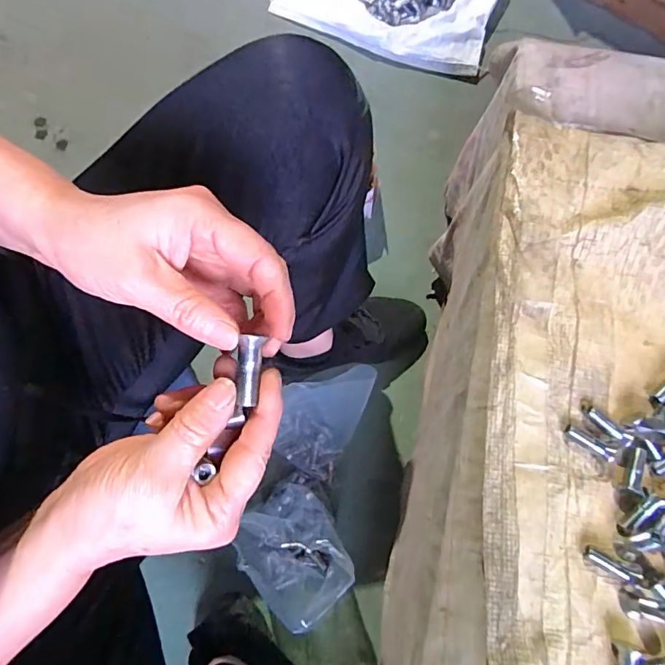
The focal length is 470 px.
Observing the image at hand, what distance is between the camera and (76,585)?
22.8 cm

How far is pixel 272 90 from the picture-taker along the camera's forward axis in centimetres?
30.6

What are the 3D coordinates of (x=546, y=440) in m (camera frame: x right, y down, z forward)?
(0.161, 0.081, 0.356)

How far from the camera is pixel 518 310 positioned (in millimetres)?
379

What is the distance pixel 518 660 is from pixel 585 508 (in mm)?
115

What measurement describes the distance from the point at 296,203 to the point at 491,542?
274 millimetres

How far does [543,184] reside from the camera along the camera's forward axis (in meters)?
0.40

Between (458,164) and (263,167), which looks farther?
(458,164)

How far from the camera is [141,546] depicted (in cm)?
21.1

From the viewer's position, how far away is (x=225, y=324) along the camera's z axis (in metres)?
0.22

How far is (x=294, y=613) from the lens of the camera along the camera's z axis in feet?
1.53

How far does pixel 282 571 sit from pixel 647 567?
0.40 metres

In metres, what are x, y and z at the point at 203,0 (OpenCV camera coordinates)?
(-0.250, -0.644, 0.917)

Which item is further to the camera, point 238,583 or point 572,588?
point 238,583

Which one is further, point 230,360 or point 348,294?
point 348,294

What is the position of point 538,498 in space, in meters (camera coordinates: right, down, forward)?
(0.149, 0.120, 0.341)

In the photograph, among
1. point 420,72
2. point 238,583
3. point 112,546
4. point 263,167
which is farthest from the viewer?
point 420,72

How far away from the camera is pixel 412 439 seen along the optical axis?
0.65m

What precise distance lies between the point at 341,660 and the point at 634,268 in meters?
0.56

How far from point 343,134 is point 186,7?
2.714 feet

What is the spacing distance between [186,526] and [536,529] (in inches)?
9.80

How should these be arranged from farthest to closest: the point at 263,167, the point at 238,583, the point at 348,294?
the point at 238,583 → the point at 348,294 → the point at 263,167

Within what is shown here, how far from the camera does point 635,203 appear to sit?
15.58 inches
